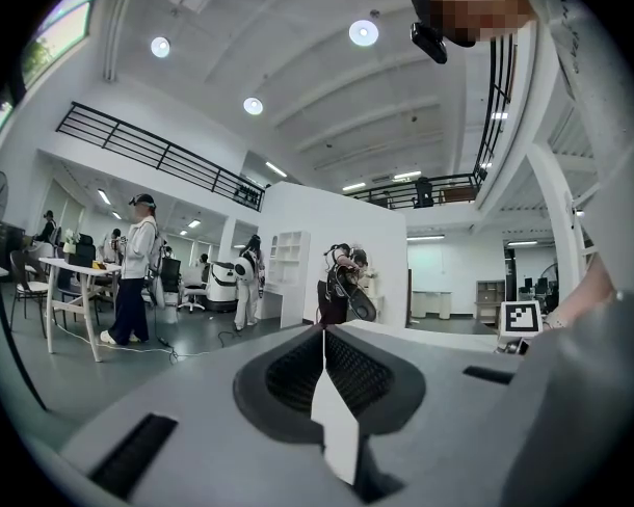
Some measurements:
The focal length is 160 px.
Of pixel column 283, row 227 and pixel column 284, row 294, the more remote from the camera is pixel column 283, row 227.
The distance between the lens and pixel column 428, row 230 is 12 ft.
The camera depth at pixel column 359, row 131 is 15 ft.
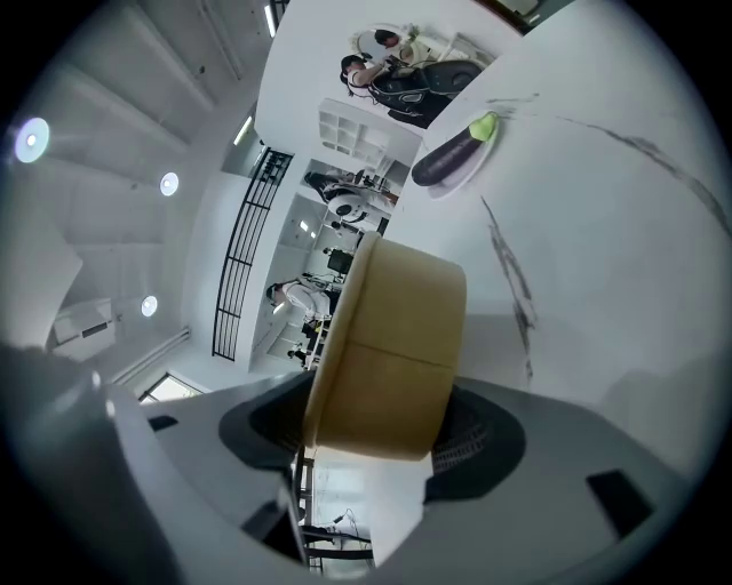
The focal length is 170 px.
Of pixel column 312, row 189 and pixel column 370, row 320, the more remote from the camera is pixel column 312, row 189.
The distance between the lens and pixel column 207, row 294 is 12 ft.
The camera depth at pixel column 301, row 186 is 11 ft.
